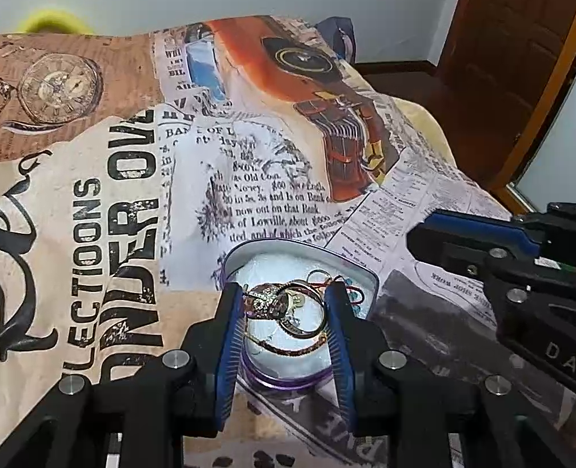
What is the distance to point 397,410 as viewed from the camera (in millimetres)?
69

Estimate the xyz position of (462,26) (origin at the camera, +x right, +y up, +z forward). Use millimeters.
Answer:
(1019, 1178, 1588)

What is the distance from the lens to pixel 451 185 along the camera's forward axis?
348 mm

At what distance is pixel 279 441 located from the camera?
0.571 ft

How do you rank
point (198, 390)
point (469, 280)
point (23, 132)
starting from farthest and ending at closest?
1. point (23, 132)
2. point (469, 280)
3. point (198, 390)

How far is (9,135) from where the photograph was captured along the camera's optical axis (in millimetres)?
309

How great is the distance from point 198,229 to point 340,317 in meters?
0.163

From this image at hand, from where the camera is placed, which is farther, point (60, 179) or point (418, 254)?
point (60, 179)

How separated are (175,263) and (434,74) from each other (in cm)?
224.7

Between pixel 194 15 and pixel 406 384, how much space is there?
140.6 cm

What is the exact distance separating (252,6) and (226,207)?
1293mm

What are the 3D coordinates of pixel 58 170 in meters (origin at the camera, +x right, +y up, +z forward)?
(-0.187, 0.048, 0.239)

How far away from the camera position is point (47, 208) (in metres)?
0.227

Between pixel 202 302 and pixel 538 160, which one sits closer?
pixel 202 302

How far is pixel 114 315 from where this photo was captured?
7.46 inches

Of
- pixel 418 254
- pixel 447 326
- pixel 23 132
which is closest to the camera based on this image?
pixel 418 254

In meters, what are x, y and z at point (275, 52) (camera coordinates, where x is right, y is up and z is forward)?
(-0.022, 0.327, 0.575)

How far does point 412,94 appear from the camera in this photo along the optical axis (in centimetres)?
174.9

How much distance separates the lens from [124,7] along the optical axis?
952mm

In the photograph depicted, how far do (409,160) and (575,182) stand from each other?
99.3 cm

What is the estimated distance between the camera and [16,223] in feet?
0.694

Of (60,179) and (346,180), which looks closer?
(60,179)

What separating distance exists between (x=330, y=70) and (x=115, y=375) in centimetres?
59.4
